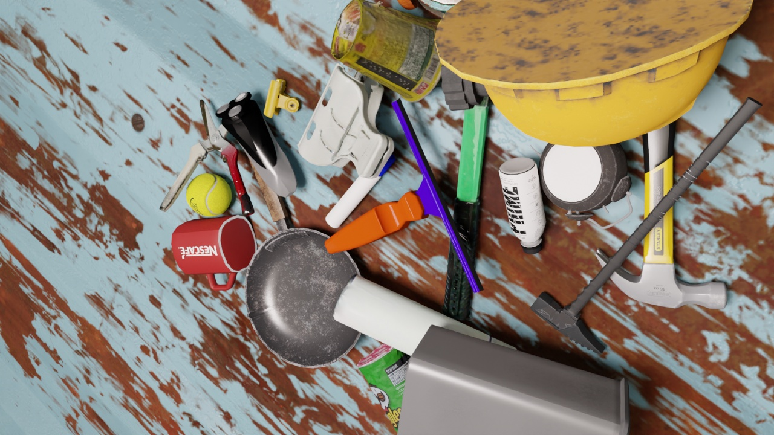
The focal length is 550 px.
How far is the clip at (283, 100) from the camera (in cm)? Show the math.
Opposite edges: (272, 79), (272, 117)
Actual span across the view ≈ 5.3 cm
Span in pixels = 117 − 79 = 38 px
Distance from the camera = focal length × actual span ÷ span in pixels = 550 × 5.3 ÷ 38 = 76.7 cm
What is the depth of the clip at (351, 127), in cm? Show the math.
Opposite edges: (354, 77), (312, 164)
Actual span across the view ≈ 11.8 cm
Span in pixels = √((354 − 312)² + (164 − 77)²) = 97 px
Distance from the camera = focal length × actual span ÷ span in pixels = 550 × 11.8 ÷ 97 = 66.9 cm
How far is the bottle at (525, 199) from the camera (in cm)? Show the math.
Opposite edges: (515, 157), (532, 254)
Actual span across the view ≈ 11.3 cm
Span in pixels = √((532 − 515)² + (254 − 157)²) = 98 px
Distance from the camera = focal length × actual span ÷ span in pixels = 550 × 11.3 ÷ 98 = 63.4 cm
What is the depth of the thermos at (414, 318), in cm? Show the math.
Opposite edges: (354, 277), (512, 348)
Actual span across the view ≈ 22.1 cm
Span in pixels = √((512 − 354)² + (348 − 277)²) = 173 px
Distance from the camera = focal length × actual span ÷ span in pixels = 550 × 22.1 ÷ 173 = 70.3 cm
